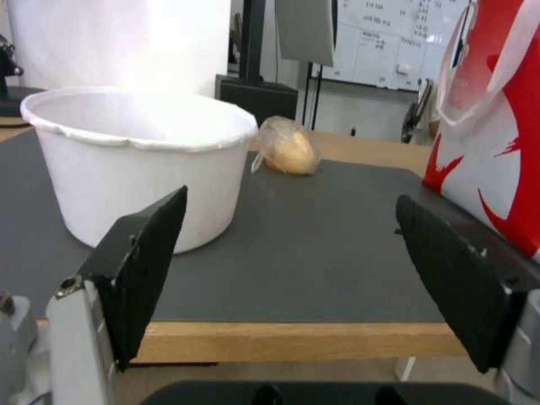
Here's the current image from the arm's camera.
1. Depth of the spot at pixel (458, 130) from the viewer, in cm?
roughly 42.6 cm
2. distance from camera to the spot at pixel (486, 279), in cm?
roughly 7.7 cm
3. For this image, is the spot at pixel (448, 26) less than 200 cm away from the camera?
no
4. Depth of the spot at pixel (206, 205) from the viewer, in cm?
roughly 26.6 cm
